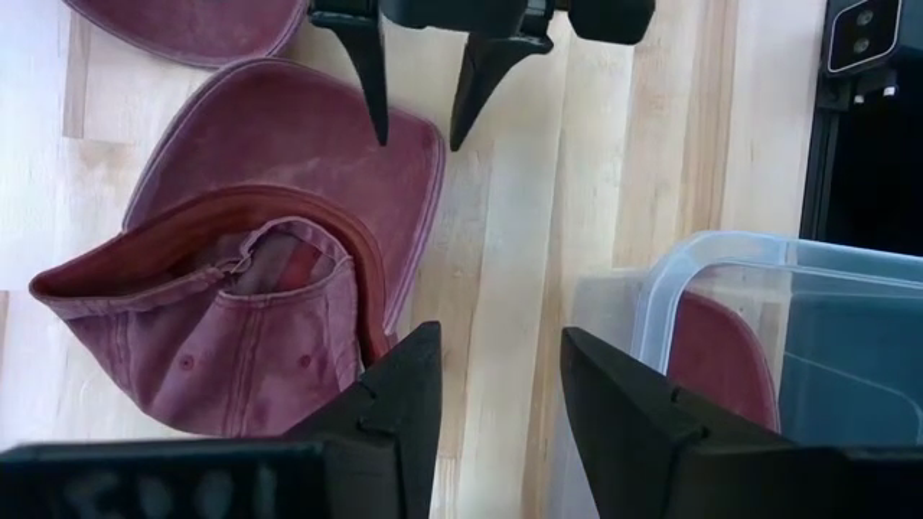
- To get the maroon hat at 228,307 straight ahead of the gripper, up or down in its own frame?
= down
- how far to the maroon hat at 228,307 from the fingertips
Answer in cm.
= 21.3
